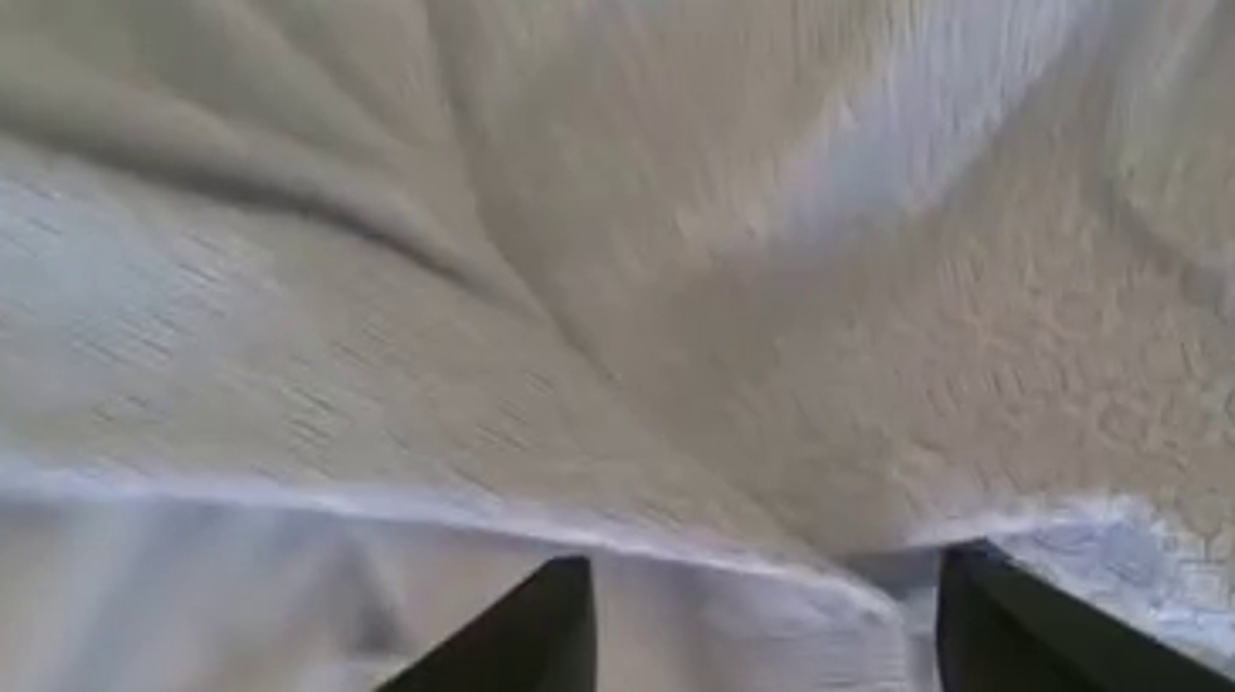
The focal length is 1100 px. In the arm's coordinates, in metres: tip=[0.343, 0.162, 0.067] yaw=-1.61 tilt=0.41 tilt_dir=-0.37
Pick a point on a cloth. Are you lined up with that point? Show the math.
Cloth: at (259, 212)
Going straight down, the gripper lands at: (669, 568)
Offset right in the picture ≈ -0.064 m
Offset up in the picture ≈ 0.055 m
Picture right, in the arm's axes = (cos(yaw), sin(yaw)) = (cos(-1.61), sin(-1.61)) = (-0.039, -0.999)
Picture up, in the arm's axes = (-sin(yaw), cos(yaw)) = (0.999, -0.039)
Move = offset right · picture right + offset up · picture up = -0.064 · (-0.039, -0.999) + 0.055 · (0.999, -0.039) = (0.057, 0.062) m
Target = tip + move = (0.343, 0.162) + (0.057, 0.062) = (0.400, 0.224) m
Length of the move = √(0.057² + 0.062²) = 0.084 m
Lined up (within 0.02 m)? 0.084 ≥ 0.02, so no
